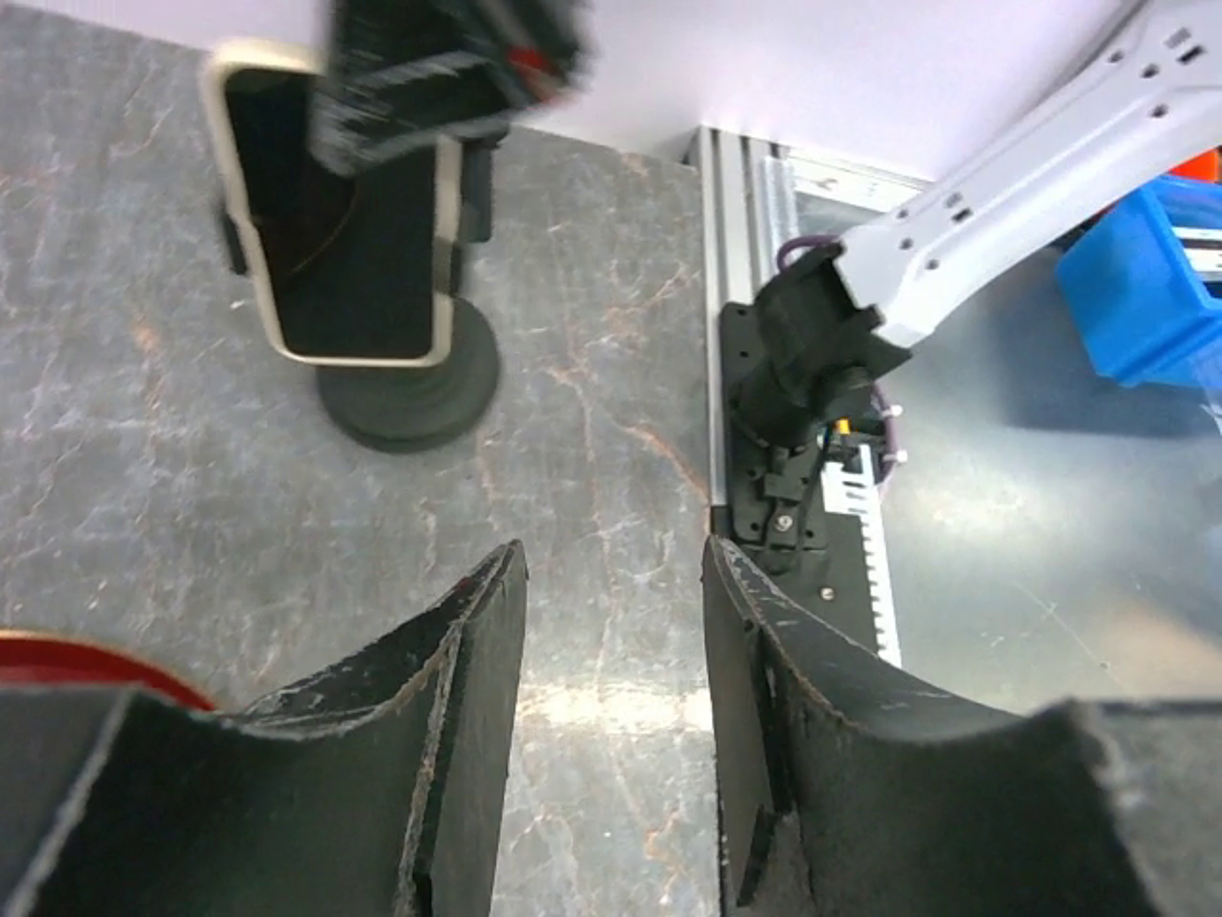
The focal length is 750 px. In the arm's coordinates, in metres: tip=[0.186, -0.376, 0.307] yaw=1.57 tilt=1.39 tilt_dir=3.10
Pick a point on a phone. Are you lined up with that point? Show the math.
Phone: at (354, 266)
Where the gripper would land if it went straight down: (500, 757)
Gap right in the image ≈ -0.086 m
Gap up in the image ≈ 0.163 m
Image right, in the arm's axes = (cos(yaw), sin(yaw)) = (cos(1.57), sin(1.57)) = (0.001, 1.000)
Image up, in the arm's axes = (-sin(yaw), cos(yaw)) = (-1.000, 0.001)
Move = gap right × image right + gap up × image up = -0.086 × (0.001, 1.000) + 0.163 × (-1.000, 0.001) = (-0.163, -0.086) m
Target = tip + move = (0.186, -0.376) + (-0.163, -0.086) = (0.023, -0.462) m
Length of the move = √((-0.163)² + (-0.086)²) = 0.184 m
Lined up (within 0.02 m)? 0.184 ≥ 0.02, so no
